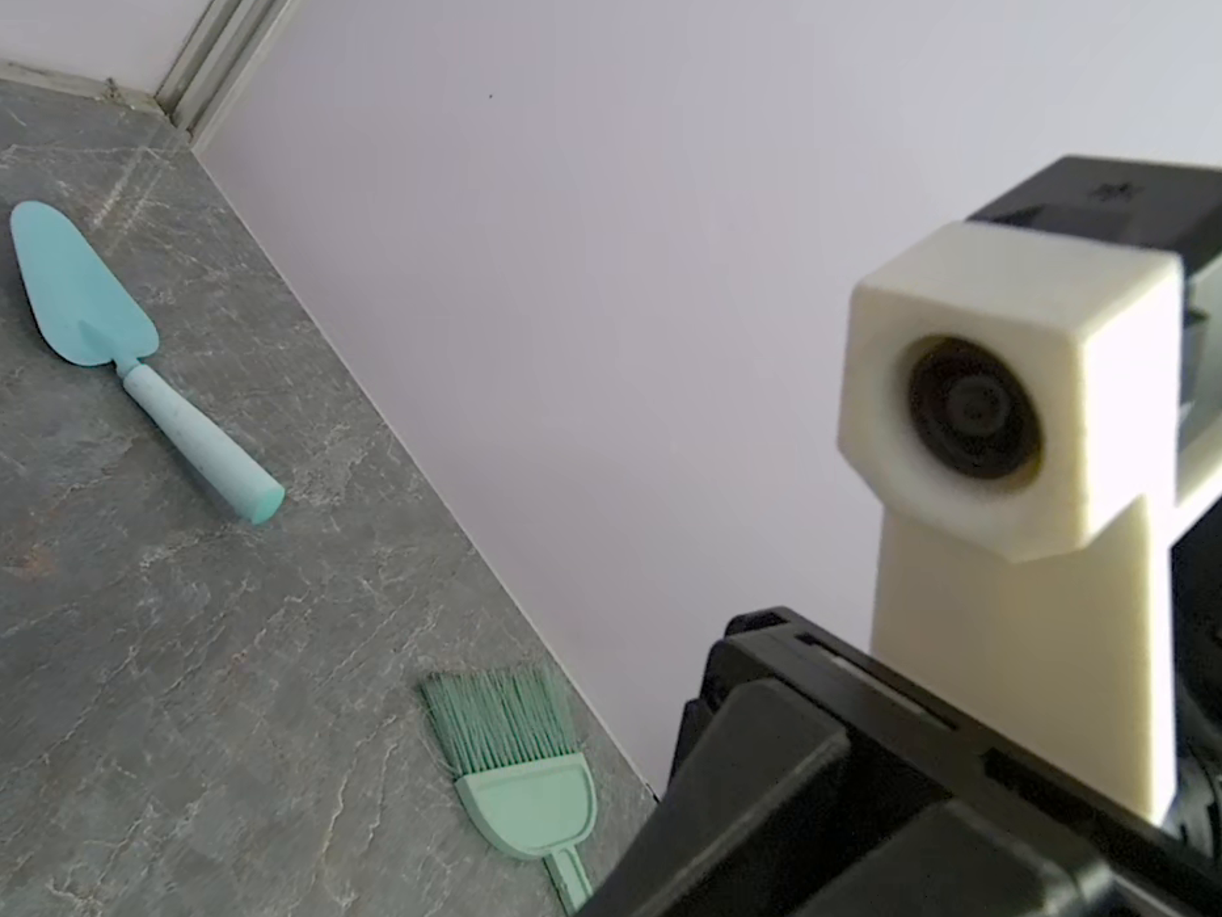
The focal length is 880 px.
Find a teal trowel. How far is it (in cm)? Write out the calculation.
Position in the image: (92, 319)
Endpoints: (10, 221), (252, 522)
Size in pixels = √((252 - 10)² + (522 - 221)²) = 386 px
Real size ≈ 19.3 cm
Depth = focal length × real size / size in pixels = 880 × 19.3 / 386 = 44.0 cm
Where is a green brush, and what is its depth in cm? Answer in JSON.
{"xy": [504, 730], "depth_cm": 55.3}
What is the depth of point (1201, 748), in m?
0.155
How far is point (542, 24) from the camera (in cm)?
62.7
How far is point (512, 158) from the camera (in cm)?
65.2
